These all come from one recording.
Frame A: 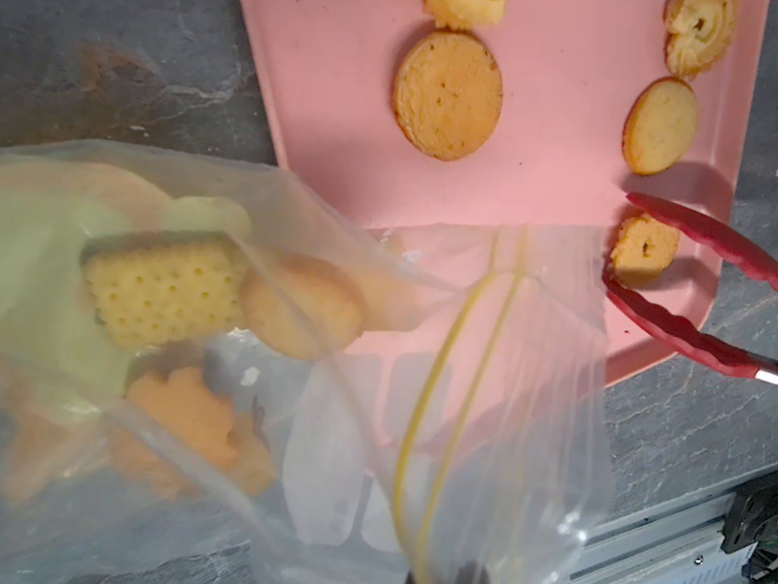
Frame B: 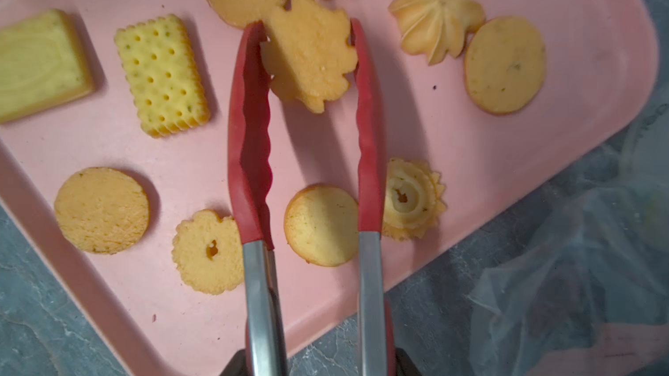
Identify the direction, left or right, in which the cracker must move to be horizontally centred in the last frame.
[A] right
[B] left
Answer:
B
